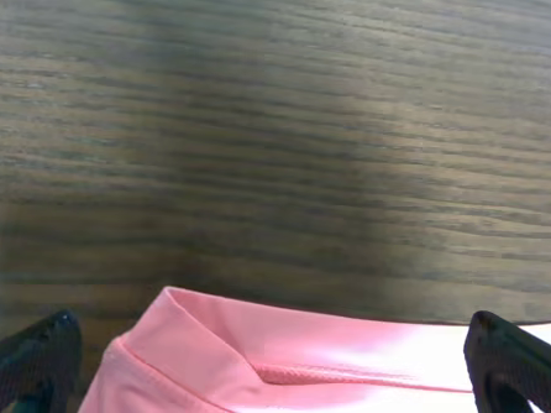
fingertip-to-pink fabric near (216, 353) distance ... 34 mm
